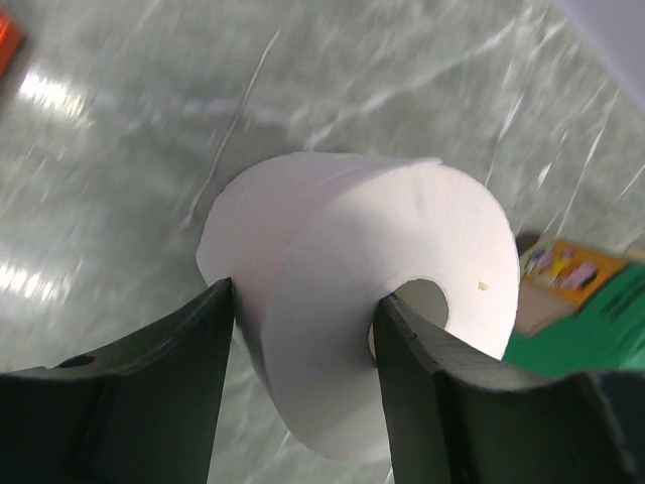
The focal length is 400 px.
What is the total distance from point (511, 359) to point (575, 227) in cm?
14.2

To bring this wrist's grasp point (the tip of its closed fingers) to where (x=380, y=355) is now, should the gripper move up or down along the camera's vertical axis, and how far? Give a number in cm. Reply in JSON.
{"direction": "down", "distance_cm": 1.9}

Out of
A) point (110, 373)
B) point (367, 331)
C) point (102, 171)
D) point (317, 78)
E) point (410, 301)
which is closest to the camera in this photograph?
point (110, 373)

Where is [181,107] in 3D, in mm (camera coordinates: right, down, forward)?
(-64, -63, 181)

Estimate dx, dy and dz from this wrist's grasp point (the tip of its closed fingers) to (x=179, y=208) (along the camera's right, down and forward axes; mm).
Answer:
(-63, -35, 44)

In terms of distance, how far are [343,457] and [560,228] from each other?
27.8 cm

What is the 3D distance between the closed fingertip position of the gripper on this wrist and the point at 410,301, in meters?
0.04

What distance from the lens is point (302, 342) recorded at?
0.398 feet

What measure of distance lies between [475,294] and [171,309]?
0.487 feet

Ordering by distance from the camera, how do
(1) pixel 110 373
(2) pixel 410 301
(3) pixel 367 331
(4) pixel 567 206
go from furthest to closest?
(4) pixel 567 206
(2) pixel 410 301
(3) pixel 367 331
(1) pixel 110 373

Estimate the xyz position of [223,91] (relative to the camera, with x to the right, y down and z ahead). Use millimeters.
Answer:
(-47, -73, 187)

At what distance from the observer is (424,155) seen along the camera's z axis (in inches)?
9.66

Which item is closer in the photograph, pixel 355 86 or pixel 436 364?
pixel 436 364

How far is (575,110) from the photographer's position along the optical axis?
29.1 cm

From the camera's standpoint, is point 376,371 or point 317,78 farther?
point 317,78

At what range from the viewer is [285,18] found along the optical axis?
0.19 m

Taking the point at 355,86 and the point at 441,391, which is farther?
the point at 355,86

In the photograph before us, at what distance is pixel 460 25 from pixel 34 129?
0.23m

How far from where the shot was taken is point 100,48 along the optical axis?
0.16m

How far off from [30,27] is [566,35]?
0.31 meters

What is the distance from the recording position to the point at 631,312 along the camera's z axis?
0.702ft

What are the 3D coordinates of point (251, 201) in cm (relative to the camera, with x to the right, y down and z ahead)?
(-2.8, -1.7, 15.9)

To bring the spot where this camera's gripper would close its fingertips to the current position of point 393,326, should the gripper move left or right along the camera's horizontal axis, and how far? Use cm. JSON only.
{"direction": "right", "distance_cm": 2.6}

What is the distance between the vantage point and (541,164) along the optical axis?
0.958 feet

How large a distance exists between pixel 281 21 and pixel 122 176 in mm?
105

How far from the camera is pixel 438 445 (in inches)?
2.71

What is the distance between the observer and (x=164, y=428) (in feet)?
0.27
